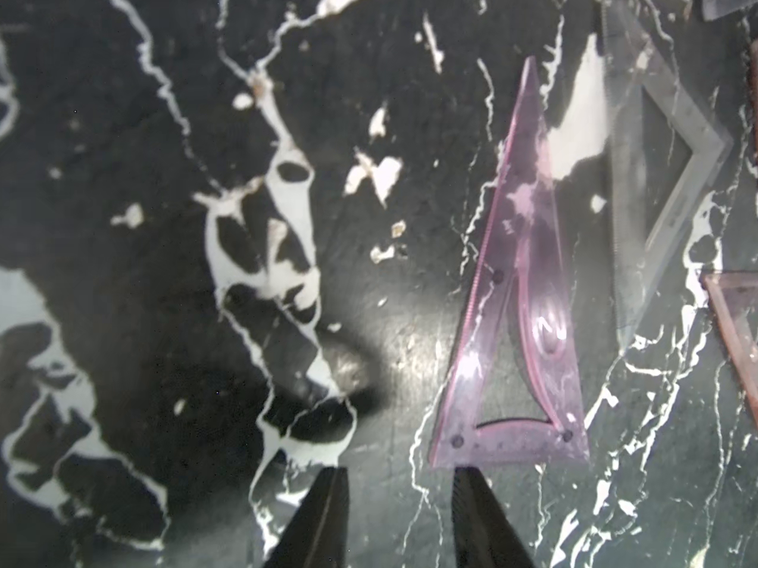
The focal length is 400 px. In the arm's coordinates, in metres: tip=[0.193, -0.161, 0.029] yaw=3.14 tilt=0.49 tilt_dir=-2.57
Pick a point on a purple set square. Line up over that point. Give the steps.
Purple set square: at (520, 310)
Where the gripper would land: (375, 438)
Offset right in the image: about 0.048 m
Offset up in the image: about 0.029 m
Image right, in the arm's axes = (cos(yaw), sin(yaw)) = (cos(3.14), sin(3.14)) = (-1.000, 0.002)
Image up, in the arm's axes = (-sin(yaw), cos(yaw)) = (-0.002, -1.000)
Move = offset right * image right + offset up * image up = 0.048 * (-1.000, 0.002) + 0.029 * (-0.002, -1.000) = (-0.048, -0.029) m
New position = tip + move = (0.193, -0.161) + (-0.048, -0.029) = (0.145, -0.190) m
Length of the move = sqrt((-0.048)^2 + (-0.029)^2) = 0.056 m
Lined up already (within 0.02 m)? 0.056 >= 0.02, so no
